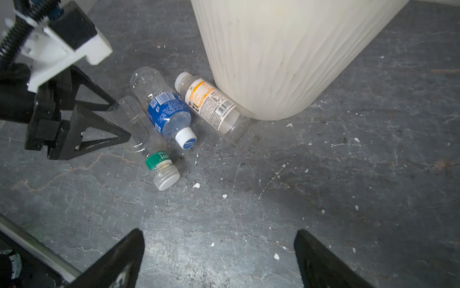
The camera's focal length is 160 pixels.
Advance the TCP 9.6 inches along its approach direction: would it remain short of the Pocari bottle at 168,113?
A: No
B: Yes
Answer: A
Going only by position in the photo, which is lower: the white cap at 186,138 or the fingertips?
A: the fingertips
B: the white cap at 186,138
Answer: A
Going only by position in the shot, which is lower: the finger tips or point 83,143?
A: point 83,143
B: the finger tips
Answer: B
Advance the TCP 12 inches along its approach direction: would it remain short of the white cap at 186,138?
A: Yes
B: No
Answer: B
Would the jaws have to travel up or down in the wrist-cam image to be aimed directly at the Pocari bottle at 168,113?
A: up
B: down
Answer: A
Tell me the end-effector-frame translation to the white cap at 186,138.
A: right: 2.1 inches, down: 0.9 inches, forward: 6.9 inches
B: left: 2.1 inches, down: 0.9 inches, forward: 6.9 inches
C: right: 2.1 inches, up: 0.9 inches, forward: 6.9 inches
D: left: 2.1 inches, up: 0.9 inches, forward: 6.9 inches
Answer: B
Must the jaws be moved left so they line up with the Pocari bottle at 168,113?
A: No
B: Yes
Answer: B
